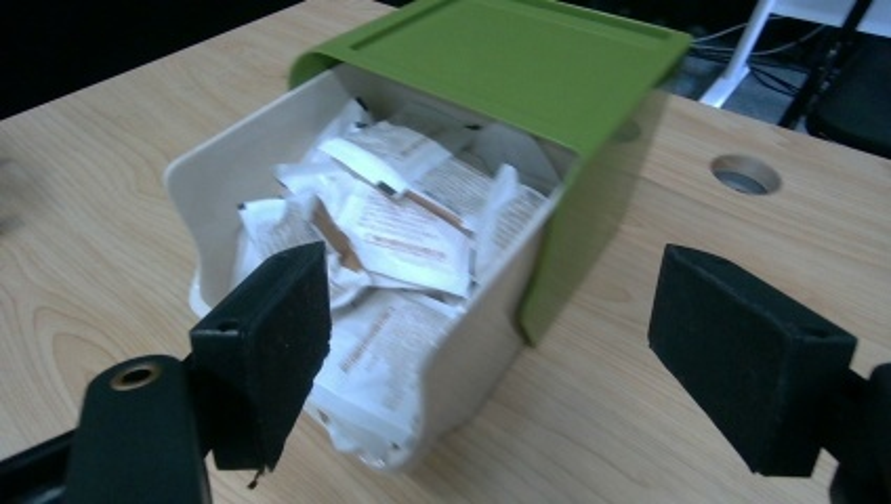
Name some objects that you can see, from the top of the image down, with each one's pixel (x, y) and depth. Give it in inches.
- green plastic lid: [568, 76], 7.8 in
- black chair: [854, 110], 27.9 in
- white paper packet: [354, 114], 9.3 in
- white paper packet: [387, 154], 8.3 in
- white paper packet: [459, 185], 8.2 in
- white plastic bin: [206, 185], 7.7 in
- white paper packet: [511, 204], 7.0 in
- white paper packet: [270, 227], 6.9 in
- white paper packet: [400, 240], 7.8 in
- white paper packet: [366, 389], 6.5 in

